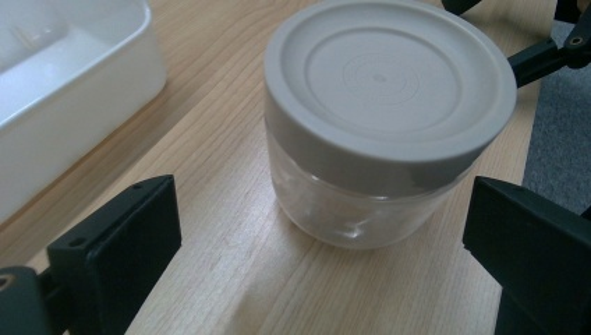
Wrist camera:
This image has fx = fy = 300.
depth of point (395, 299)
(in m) 0.140 m or so.
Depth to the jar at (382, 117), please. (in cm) Approximately 9.0 cm.
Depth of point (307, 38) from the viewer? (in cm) 10.7 cm, roughly.
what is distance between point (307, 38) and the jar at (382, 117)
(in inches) My estimate is 1.6 in.
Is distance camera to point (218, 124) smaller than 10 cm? no
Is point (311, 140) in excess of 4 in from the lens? no
